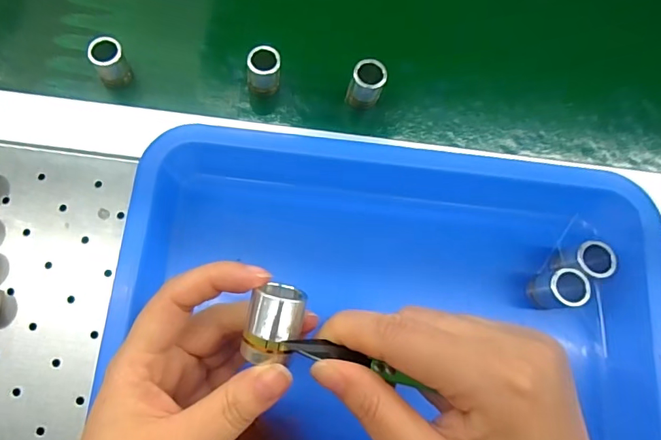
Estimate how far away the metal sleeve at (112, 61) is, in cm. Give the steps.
Edge pixels: (98, 36), (118, 87)
Real size ≈ 3.9 cm
Apparent size = √((118 - 98)² + (87 - 36)²) = 55 px
Focal length ≈ 460 px
Depth = focal length · real size / apparent size = 460 · 3.9 / 55 = 32.6 cm
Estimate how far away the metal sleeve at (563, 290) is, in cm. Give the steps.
Edge pixels: (527, 290), (591, 288)
Real size ≈ 4.0 cm
Apparent size = √((591 - 527)² + (290 - 288)²) = 64 px
Depth = focal length · real size / apparent size = 460 · 4.0 / 64 = 28.8 cm
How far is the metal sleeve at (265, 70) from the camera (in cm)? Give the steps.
Edge pixels: (263, 45), (263, 94)
Real size ≈ 3.5 cm
Apparent size = 94 - 45 = 49 px
Depth = focal length · real size / apparent size = 460 · 3.5 / 49 = 32.9 cm
